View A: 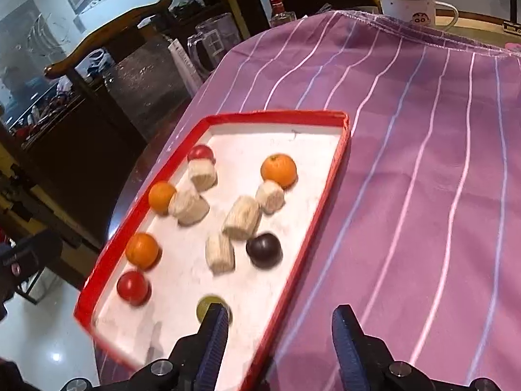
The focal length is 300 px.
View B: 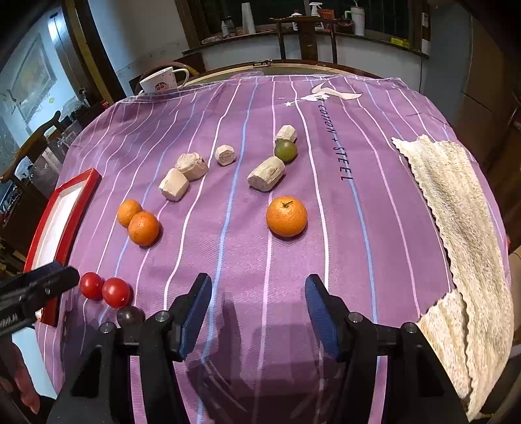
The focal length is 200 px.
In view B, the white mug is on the left.
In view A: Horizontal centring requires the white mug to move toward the left.
